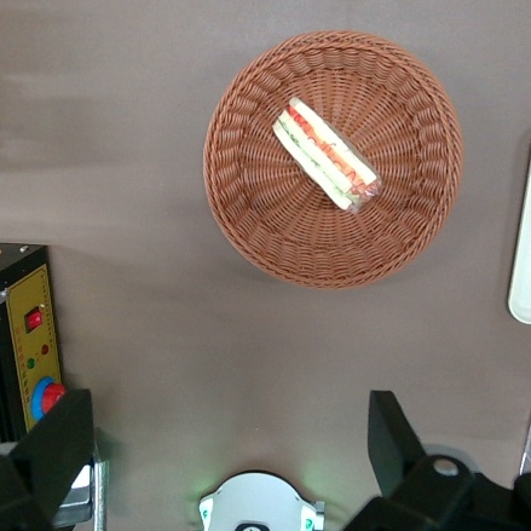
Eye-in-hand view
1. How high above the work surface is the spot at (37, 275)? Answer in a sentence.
The spot at (37, 275) is 4.2 centimetres above the work surface.
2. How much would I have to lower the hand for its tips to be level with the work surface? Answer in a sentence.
The fingertips are 45.8 centimetres off the work surface.
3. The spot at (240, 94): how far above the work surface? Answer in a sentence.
The spot at (240, 94) is 5.1 centimetres above the work surface.
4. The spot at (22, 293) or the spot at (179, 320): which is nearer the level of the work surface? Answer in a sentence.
Of the spot at (22, 293) and the spot at (179, 320), the spot at (179, 320) is lower.
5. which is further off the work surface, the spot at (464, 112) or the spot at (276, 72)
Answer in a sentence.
Of the spot at (464, 112) and the spot at (276, 72), the spot at (276, 72) is higher.
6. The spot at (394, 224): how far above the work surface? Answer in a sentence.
Relative to the work surface, the height of the spot at (394, 224) is 1.9 centimetres.
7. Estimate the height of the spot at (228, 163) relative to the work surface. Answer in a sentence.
The spot at (228, 163) is 3.1 centimetres above the work surface.
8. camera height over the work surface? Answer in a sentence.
The camera is 59.7 centimetres above the work surface.
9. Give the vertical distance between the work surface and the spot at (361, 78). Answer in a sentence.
Measured up from the work surface, the spot at (361, 78) is at 1.5 centimetres.
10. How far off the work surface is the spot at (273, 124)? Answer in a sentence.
Relative to the work surface, the height of the spot at (273, 124) is 2.8 centimetres.
